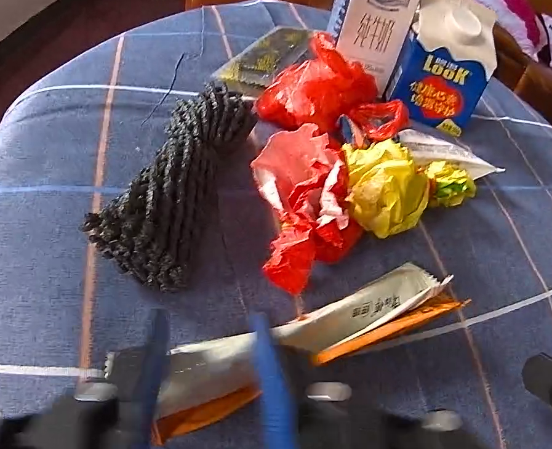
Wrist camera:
Which of the two, the red plastic bag at (315, 88) or the crumpled red wrapper at (303, 205), is further from the camera?
For the red plastic bag at (315, 88) versus the crumpled red wrapper at (303, 205), the deeper object is the red plastic bag.

Checking: how far is the spot at pixel (260, 201) from my camera right now?
The depth of the spot at pixel (260, 201) is 20.1 centimeters.

Is the spot at pixel (158, 231) or is the blue LOOK carton at (447, 69) the farther one from the camera?
For the spot at pixel (158, 231) versus the blue LOOK carton at (447, 69), the deeper object is the blue LOOK carton at (447, 69).

Find the depth of the long silver-and-orange wrapper at (370, 310).
From the look of it, the long silver-and-orange wrapper at (370, 310) is 15.5 centimeters from the camera.

How far away from the viewer does the taller white carton at (383, 2) sit?
From where the picture was taken, the taller white carton at (383, 2) is about 24.0 centimeters away.

